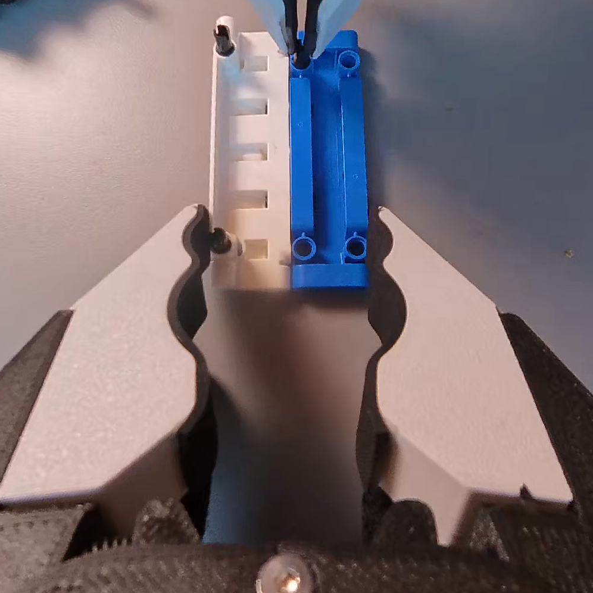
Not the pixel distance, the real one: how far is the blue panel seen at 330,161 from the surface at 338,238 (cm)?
2.6 centimetres.
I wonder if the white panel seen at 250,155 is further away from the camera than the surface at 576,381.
Yes.
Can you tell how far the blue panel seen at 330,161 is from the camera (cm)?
15.4 centimetres.
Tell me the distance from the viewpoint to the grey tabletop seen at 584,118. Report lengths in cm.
15.8 centimetres.
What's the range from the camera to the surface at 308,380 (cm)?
14.8 centimetres.
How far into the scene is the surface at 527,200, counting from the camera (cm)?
15.5 centimetres.
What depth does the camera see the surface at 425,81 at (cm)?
16.1 centimetres.
